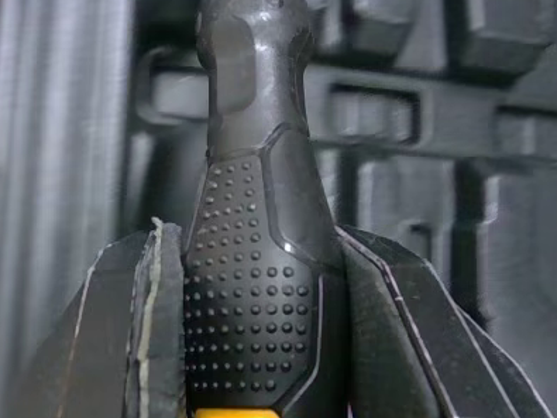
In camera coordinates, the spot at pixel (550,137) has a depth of 154 mm.
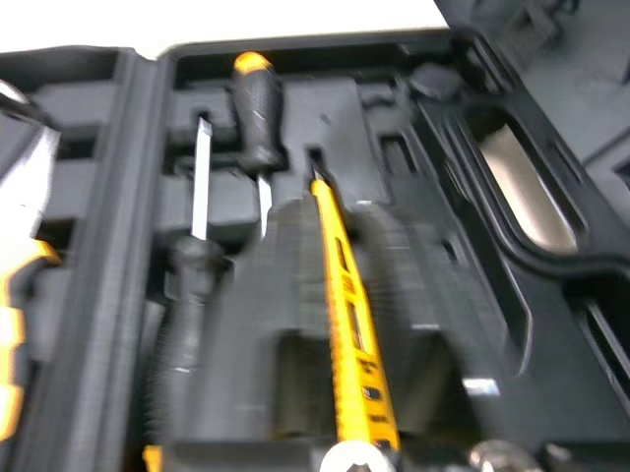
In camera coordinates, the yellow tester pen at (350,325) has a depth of 71 mm.
